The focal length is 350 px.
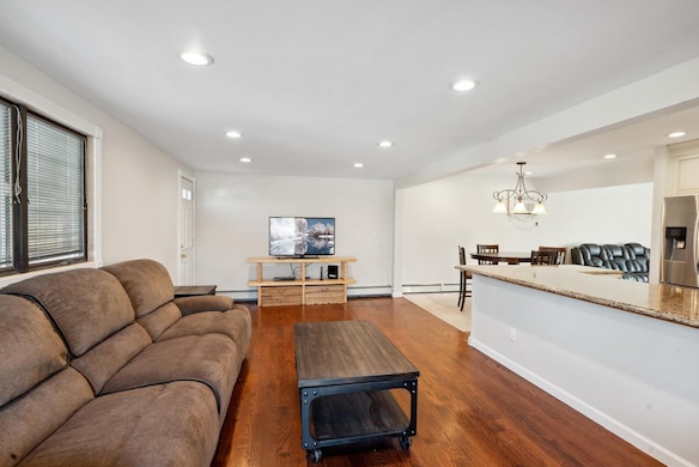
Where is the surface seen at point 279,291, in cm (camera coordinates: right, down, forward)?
(-117, 97, 582)

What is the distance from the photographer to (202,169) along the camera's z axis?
18.7ft

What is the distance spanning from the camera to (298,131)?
3.36m

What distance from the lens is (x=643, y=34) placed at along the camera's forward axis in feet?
5.22

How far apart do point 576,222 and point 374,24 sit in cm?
726

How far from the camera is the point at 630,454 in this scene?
2.02 metres

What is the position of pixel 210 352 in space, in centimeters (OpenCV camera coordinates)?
(-92, 79, 230)

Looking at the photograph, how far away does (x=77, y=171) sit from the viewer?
267 centimetres

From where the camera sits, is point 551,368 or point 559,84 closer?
point 559,84

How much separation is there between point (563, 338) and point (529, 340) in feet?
1.27

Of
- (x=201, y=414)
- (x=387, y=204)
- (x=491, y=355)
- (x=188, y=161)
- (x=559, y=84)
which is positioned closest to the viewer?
(x=201, y=414)

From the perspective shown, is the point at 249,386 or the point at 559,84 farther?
the point at 249,386

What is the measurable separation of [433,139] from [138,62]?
258 centimetres

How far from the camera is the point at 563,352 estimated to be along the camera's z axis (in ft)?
8.80

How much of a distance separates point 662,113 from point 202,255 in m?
5.98

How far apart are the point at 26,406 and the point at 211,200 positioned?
190 inches

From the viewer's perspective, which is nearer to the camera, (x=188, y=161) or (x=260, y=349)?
(x=260, y=349)

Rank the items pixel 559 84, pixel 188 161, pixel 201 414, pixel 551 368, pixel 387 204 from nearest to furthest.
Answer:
pixel 201 414, pixel 559 84, pixel 551 368, pixel 188 161, pixel 387 204

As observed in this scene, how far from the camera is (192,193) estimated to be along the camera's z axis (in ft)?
18.6

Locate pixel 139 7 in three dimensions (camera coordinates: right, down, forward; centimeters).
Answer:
(-88, -95, 150)

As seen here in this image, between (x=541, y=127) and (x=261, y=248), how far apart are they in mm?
4735

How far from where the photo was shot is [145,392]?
1.82m

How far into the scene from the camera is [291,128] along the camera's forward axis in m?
3.28
